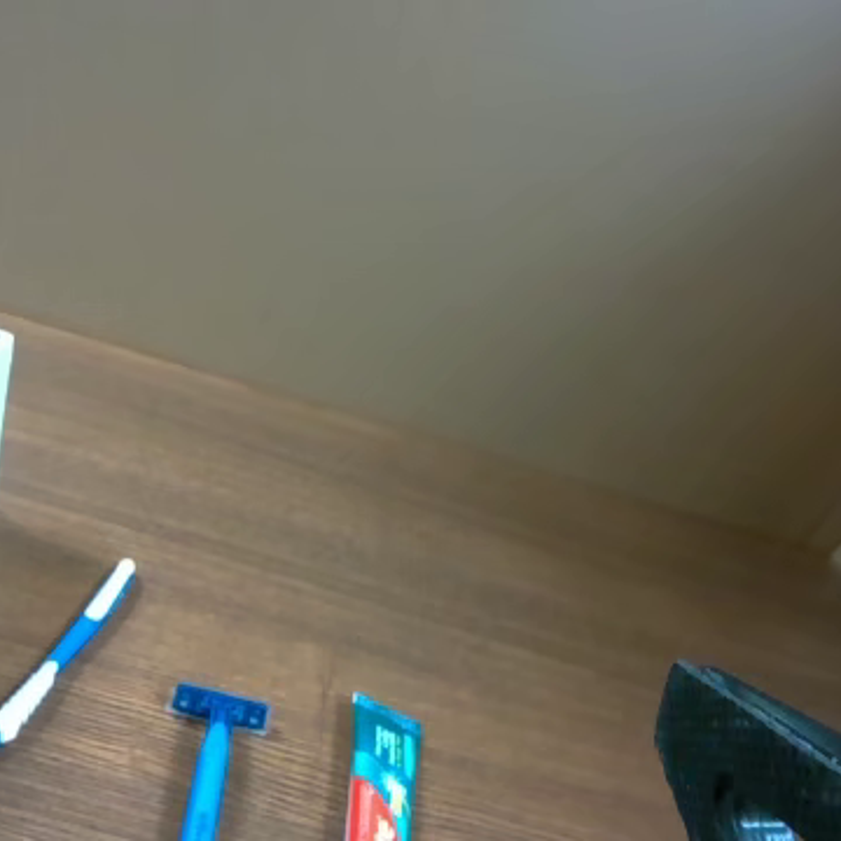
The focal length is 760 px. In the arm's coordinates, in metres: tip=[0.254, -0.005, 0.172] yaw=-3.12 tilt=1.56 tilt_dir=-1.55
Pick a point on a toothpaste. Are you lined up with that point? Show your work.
Toothpaste: pixel (386, 734)
Going straight down, the gripper lands: below the image
Error right in the image ≈ 0.086 m
Error up in the image ≈ 0.166 m
Image right, in the arm's axes = (cos(yaw), sin(yaw)) = (cos(-3.12), sin(-3.12)) = (-1.000, -0.022)
Image up, in the arm's axes = (-sin(yaw), cos(yaw)) = (0.022, -1.000)
Move = error right × image right + error up × image up = 0.086 × (-1.000, -0.022) + 0.166 × (0.022, -1.000) = (-0.082, -0.168) m
Target = tip + move = (0.254, -0.005) + (-0.082, -0.168) = (0.172, -0.173) m
Distance to move = √((-0.082)² + (-0.168)²) = 0.187 m
Lined up (within 0.02 m)? 0.187 ≥ 0.02, so no
